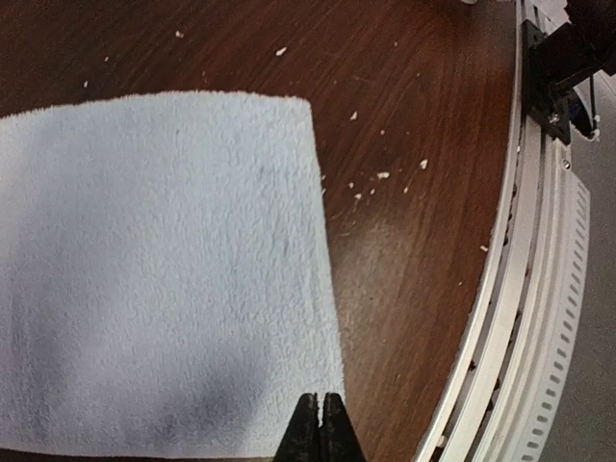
Q1. Which object lies further away from the lens, pixel (533, 114) or pixel (163, 91)?
A1. pixel (533, 114)

Q2. Pixel (246, 137) or pixel (126, 196), which one's closer?
A2. pixel (126, 196)

Q3. How much further from the camera does pixel (430, 434) appear to be than pixel (243, 319), in mm? Just the number.
A3. 22

Q4. How much distance separates the camera from pixel (243, 240), in mm? Just the number.
A4. 145

